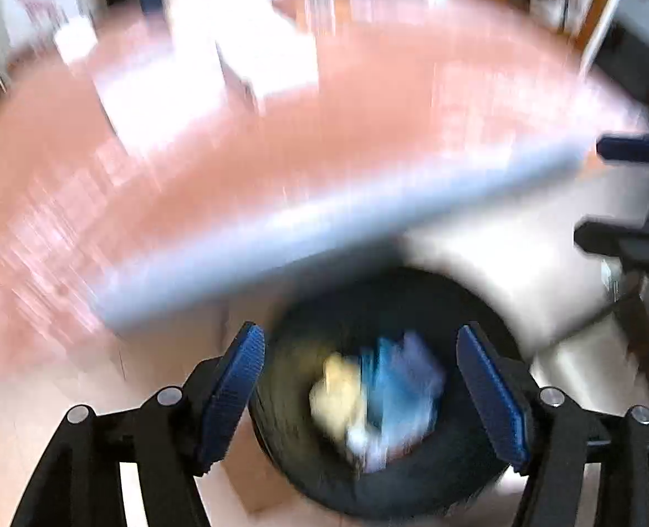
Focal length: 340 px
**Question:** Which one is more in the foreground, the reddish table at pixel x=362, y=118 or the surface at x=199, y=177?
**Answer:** The surface at x=199, y=177

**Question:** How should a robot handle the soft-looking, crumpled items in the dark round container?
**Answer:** Pinch them gently from above.

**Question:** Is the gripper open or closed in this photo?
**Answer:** The gripper is open.

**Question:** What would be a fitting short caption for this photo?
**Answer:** Gripper above a dark round bin

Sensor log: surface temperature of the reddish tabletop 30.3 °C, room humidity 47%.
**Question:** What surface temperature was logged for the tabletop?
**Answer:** 30.3 °C

